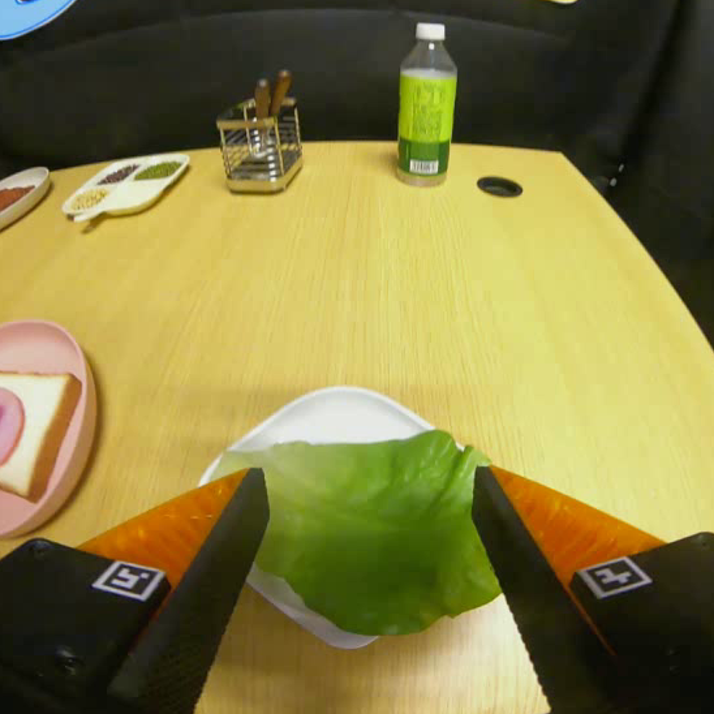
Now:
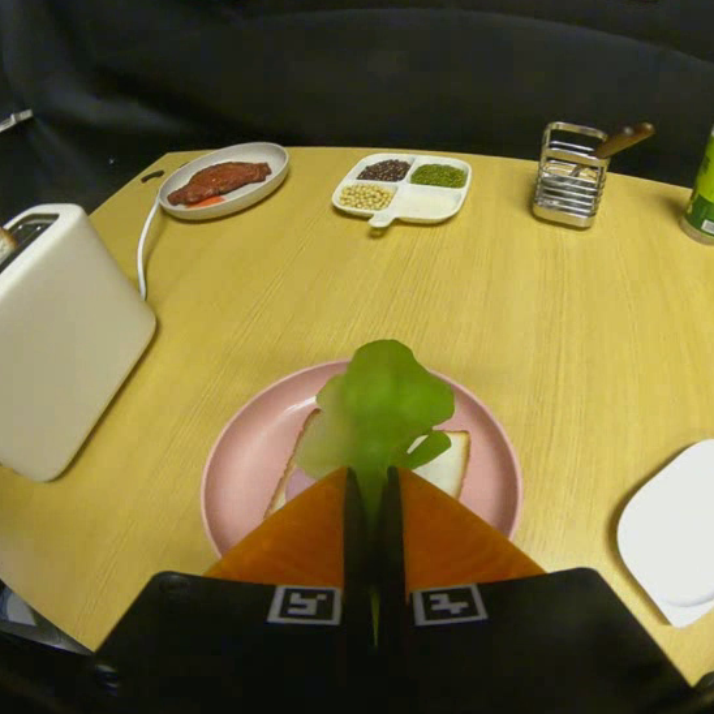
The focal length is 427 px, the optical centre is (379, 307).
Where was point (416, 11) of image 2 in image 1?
[157, 25]
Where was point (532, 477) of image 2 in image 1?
[128, 420]
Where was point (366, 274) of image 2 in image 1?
[67, 262]
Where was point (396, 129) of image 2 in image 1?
[146, 138]
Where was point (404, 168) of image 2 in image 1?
[133, 170]
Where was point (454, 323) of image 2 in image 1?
[110, 292]
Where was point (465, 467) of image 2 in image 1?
[60, 406]
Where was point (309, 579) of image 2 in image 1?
on the gripper
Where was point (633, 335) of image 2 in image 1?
[284, 280]
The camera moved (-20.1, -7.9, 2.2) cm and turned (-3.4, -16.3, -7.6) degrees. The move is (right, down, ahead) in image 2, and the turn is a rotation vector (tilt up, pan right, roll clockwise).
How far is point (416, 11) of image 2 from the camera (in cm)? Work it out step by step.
In image 1: (157, 25)
Lens distortion: too large to triangulate
Estimated depth ≈ 47.8 cm
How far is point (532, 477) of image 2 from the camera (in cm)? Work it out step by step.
In image 1: (128, 420)
Lens distortion: too large to triangulate
Estimated depth ≈ 25.8 cm
